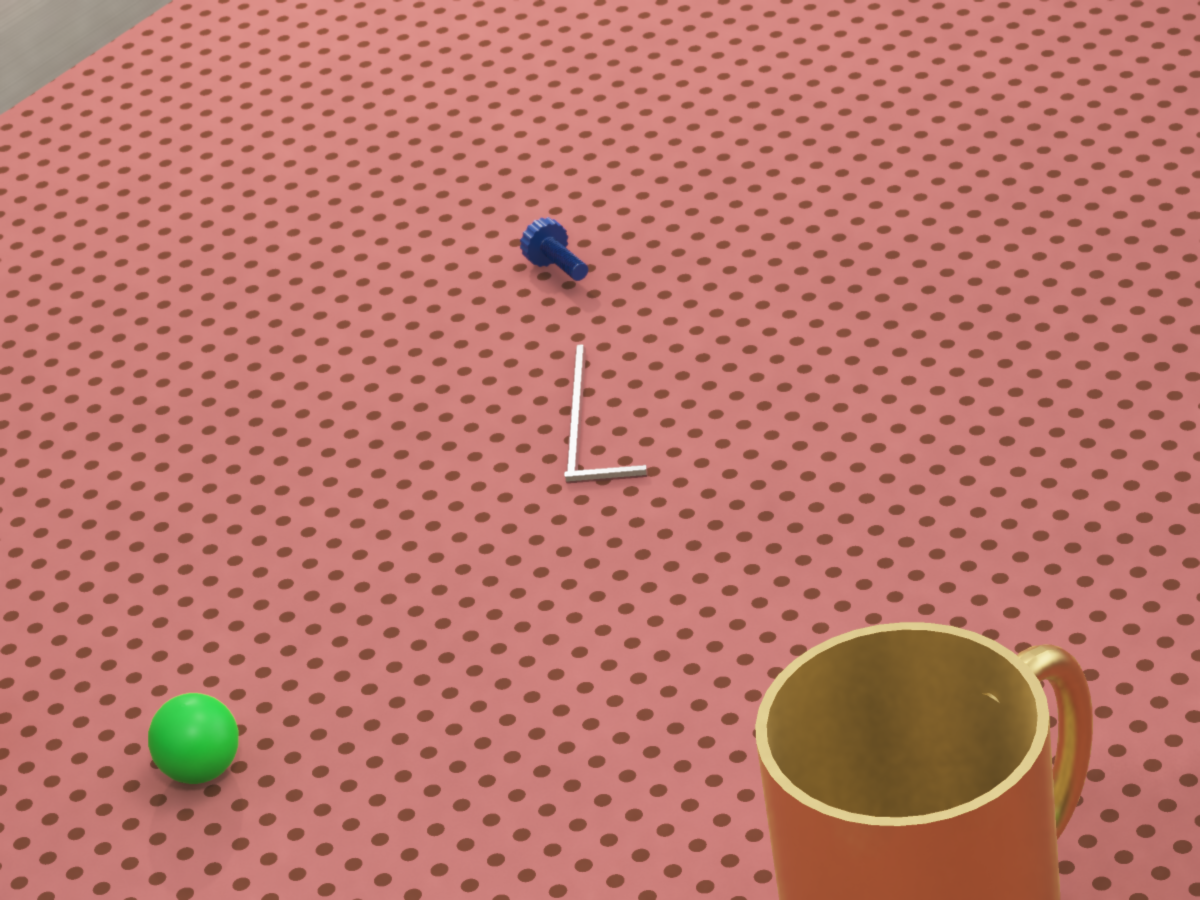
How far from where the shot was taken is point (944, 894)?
0.800 meters

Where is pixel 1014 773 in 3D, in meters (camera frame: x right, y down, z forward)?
(0.108, 0.084, 0.792)

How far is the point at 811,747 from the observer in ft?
2.805

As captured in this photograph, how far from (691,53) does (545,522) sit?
0.316 m

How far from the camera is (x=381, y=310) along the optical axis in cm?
119.8

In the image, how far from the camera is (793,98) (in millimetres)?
1280

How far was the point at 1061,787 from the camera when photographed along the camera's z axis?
888 mm

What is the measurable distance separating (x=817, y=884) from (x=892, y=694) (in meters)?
0.070

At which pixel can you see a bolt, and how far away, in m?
[551, 248], 1.193 m

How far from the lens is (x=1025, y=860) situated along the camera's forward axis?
0.809m

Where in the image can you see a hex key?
(575, 435)

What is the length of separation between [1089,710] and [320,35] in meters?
0.626

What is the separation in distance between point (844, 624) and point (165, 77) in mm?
500

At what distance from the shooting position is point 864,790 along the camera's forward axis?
0.877 metres

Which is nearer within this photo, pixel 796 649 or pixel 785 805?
pixel 785 805

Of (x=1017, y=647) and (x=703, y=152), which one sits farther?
(x=703, y=152)

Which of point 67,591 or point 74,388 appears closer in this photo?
point 67,591

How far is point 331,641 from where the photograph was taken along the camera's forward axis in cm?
104.5

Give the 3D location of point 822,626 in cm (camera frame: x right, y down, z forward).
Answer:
(7.5, 5.9, 101.7)
